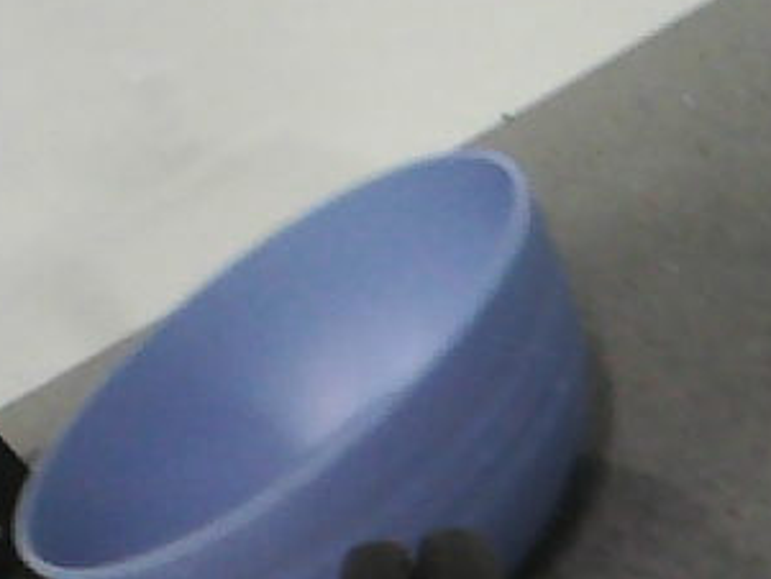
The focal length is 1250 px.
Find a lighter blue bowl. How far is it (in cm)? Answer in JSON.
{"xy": [324, 416], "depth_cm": 37.2}
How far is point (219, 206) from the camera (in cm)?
61.7
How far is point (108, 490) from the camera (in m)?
0.331
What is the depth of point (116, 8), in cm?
57.7
